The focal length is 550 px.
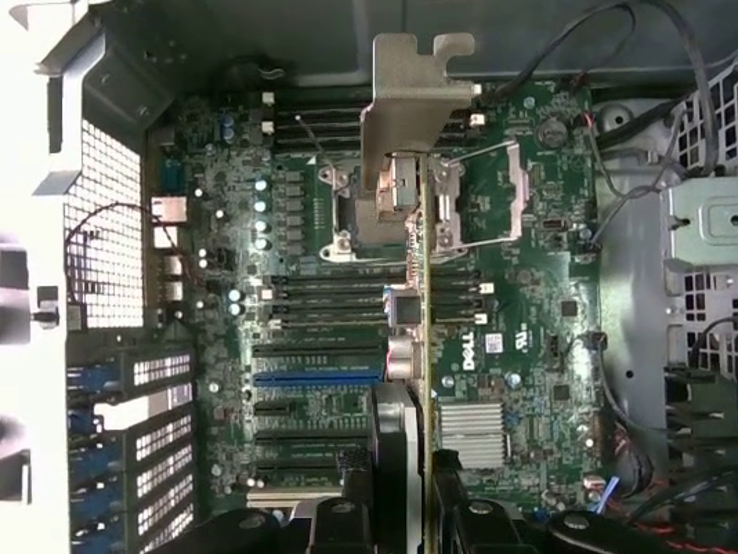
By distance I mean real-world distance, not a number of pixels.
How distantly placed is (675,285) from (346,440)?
262mm

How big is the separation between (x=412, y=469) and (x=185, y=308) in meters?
0.289

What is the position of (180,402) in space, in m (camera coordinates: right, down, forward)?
(-0.124, 0.083, 0.355)

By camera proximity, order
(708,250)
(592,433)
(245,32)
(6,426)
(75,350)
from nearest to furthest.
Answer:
1. (75,350)
2. (708,250)
3. (245,32)
4. (592,433)
5. (6,426)

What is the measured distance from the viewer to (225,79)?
380mm

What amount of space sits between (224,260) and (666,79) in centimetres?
34.1

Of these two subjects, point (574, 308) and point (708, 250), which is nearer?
point (708, 250)

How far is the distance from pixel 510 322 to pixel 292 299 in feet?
0.503

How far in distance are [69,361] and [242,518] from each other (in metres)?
0.179

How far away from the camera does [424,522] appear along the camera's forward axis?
0.131 meters

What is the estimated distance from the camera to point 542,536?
99mm

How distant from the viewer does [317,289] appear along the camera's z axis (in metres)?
0.383

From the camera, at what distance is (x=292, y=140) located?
0.392 metres

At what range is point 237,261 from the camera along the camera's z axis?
388mm

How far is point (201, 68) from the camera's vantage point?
365 mm

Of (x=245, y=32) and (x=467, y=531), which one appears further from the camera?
(x=245, y=32)

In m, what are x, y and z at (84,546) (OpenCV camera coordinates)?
(-0.137, 0.130, 0.254)

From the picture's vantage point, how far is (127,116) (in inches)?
12.77

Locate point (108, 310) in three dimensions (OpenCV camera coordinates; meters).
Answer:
(-0.148, 0.019, 0.307)

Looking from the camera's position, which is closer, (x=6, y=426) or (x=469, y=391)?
(x=469, y=391)

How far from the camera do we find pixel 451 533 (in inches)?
4.19

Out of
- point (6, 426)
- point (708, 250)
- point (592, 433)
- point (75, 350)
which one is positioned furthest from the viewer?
point (6, 426)

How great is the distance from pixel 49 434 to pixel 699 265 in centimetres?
34.3
